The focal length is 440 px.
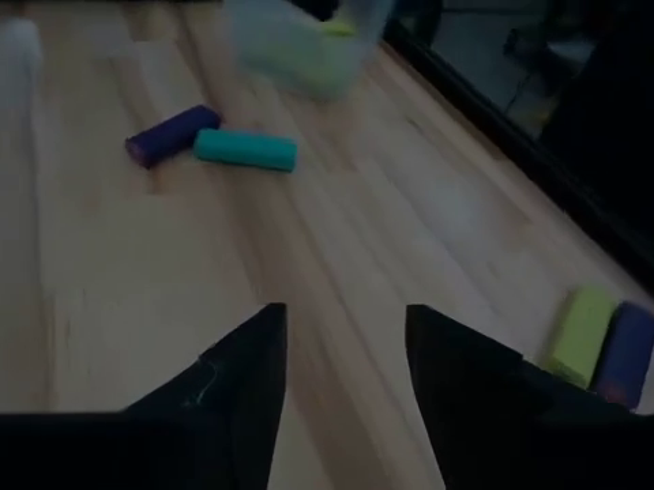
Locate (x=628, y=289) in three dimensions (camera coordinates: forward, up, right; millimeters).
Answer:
(328, -32, 219)

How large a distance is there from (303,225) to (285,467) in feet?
0.517

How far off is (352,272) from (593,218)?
21.1cm

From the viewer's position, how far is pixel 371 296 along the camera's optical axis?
27.8 centimetres

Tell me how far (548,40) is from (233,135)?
3086mm

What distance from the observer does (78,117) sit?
340 mm

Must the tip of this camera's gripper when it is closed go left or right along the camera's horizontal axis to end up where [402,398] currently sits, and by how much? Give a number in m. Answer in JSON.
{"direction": "right", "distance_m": 0.035}

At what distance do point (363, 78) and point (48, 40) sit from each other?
0.313 m

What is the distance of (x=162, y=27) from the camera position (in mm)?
465

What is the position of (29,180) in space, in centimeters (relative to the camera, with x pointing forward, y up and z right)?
(28.6, 4.4, -20.1)

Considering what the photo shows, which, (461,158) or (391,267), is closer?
(391,267)

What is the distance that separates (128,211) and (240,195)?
3.00 inches

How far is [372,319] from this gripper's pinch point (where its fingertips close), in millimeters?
161

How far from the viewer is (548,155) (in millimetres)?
396

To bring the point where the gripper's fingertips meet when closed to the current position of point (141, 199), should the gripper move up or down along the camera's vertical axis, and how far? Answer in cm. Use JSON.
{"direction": "up", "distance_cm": 5.1}

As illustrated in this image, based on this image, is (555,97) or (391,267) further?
(555,97)

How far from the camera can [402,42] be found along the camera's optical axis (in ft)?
1.716

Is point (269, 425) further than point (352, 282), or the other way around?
point (352, 282)

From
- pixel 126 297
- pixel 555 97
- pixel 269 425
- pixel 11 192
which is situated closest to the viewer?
pixel 269 425

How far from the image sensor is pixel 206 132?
13.03 inches

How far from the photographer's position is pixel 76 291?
0.239 meters

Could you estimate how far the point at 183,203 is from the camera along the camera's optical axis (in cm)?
29.9

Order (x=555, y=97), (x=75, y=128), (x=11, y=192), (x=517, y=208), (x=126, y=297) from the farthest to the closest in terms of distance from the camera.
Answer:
(x=555, y=97)
(x=517, y=208)
(x=75, y=128)
(x=11, y=192)
(x=126, y=297)

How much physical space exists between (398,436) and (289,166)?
0.673 ft

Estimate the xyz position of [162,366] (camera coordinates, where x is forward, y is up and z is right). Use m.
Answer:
(0.221, -0.063, -0.084)

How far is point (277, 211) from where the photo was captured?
1.022 ft

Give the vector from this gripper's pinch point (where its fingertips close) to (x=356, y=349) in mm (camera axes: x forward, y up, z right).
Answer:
(141, -40, 11)
